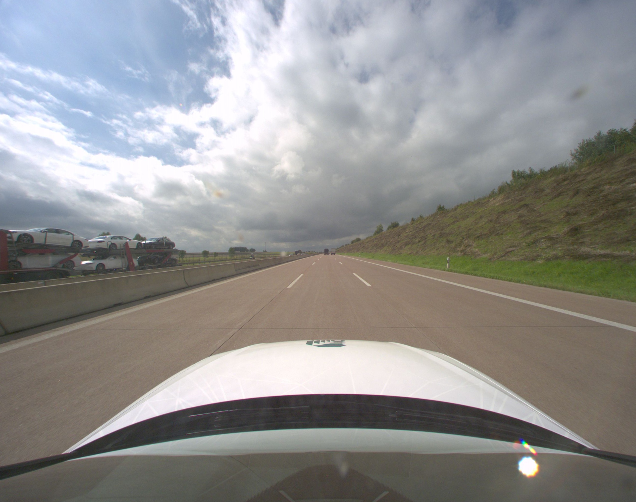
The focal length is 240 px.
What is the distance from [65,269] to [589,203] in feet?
122

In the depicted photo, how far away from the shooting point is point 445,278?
42.2 ft

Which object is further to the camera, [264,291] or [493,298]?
[264,291]

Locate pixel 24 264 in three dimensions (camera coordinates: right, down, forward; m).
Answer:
(-17.85, 0.86, 14.24)

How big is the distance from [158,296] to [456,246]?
2850cm

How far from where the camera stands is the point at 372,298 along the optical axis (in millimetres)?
7549

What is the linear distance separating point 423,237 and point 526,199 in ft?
58.0

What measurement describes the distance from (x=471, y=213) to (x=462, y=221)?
268 cm

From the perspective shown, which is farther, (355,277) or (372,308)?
(355,277)

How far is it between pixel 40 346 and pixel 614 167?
3376 centimetres

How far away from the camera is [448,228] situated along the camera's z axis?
1478 inches

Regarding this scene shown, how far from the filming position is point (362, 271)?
17.7 metres

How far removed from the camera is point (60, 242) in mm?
16590

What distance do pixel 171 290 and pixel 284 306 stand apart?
5.78 meters

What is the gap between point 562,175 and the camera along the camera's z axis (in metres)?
25.6

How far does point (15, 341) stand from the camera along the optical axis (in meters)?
4.30

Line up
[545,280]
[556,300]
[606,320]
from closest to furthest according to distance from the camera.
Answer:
[606,320]
[556,300]
[545,280]

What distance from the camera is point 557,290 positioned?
849 cm

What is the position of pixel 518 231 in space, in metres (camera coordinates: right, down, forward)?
(16.96, -1.54, 20.62)

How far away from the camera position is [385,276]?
14.0 metres

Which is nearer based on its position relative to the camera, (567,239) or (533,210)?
(567,239)

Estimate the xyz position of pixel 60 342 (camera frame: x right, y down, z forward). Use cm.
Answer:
(-464, 162, 422)

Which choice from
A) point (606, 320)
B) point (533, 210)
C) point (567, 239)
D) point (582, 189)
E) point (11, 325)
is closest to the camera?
point (11, 325)
